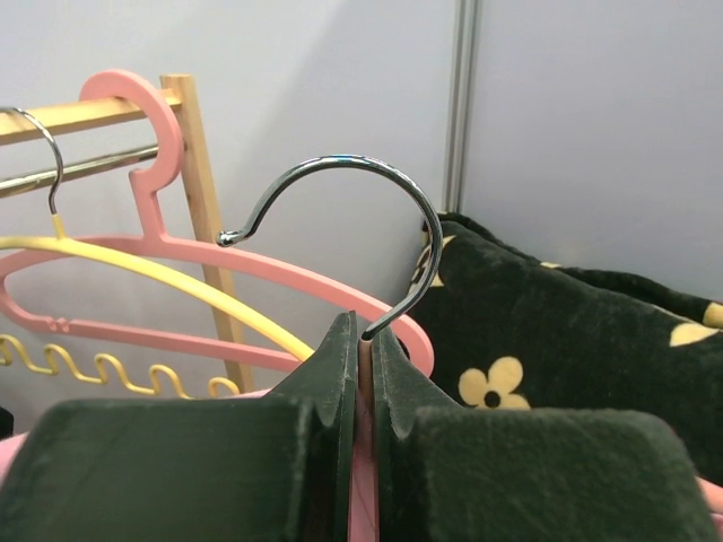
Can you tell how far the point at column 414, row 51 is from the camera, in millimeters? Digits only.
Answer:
674
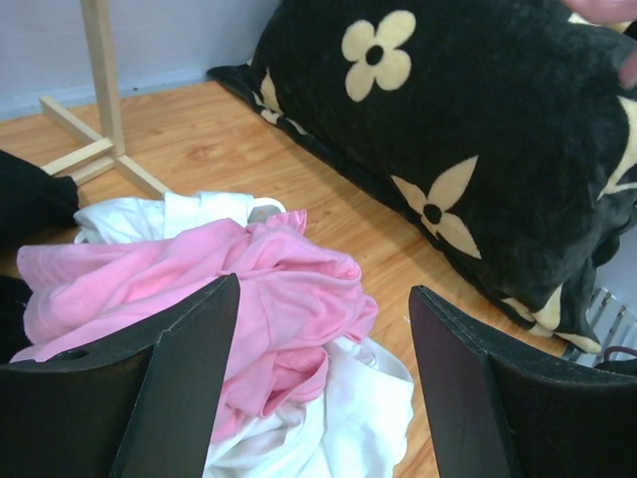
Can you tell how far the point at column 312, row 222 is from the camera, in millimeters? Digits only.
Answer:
565
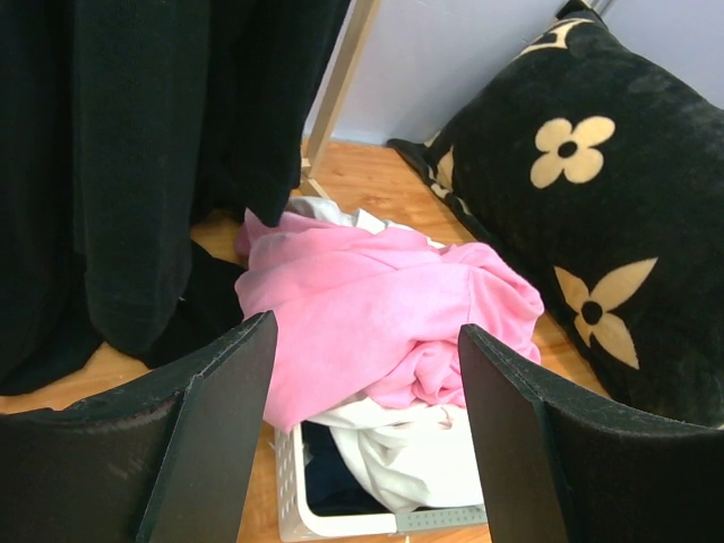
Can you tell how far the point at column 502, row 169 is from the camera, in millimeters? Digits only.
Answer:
655
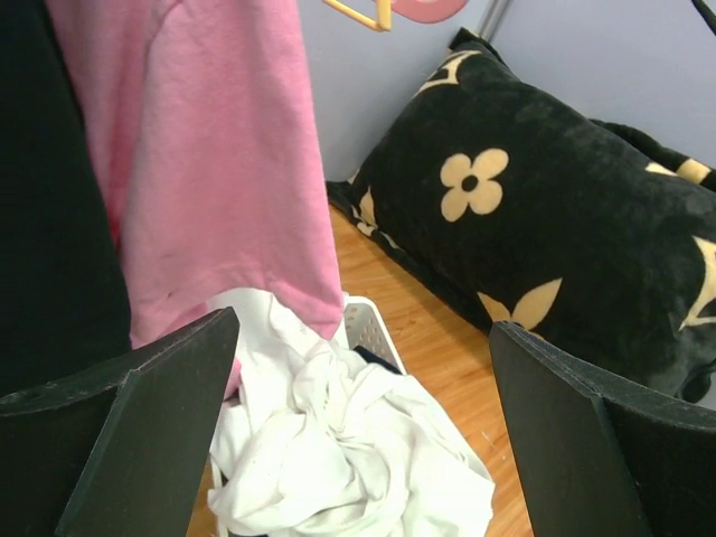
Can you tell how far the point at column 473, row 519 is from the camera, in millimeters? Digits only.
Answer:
323
